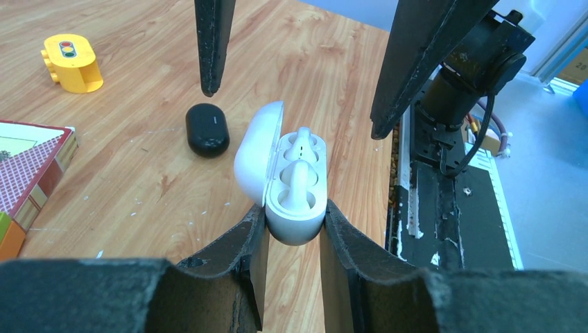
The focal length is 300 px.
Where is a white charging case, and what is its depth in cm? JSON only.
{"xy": [280, 163], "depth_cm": 12.9}
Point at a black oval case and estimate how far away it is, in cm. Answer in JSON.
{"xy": [206, 128], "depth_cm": 28.5}
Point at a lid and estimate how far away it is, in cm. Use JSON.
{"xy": [256, 152], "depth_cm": 11.1}
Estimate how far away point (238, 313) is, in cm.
5.2
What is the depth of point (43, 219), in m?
0.219
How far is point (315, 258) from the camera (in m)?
0.249
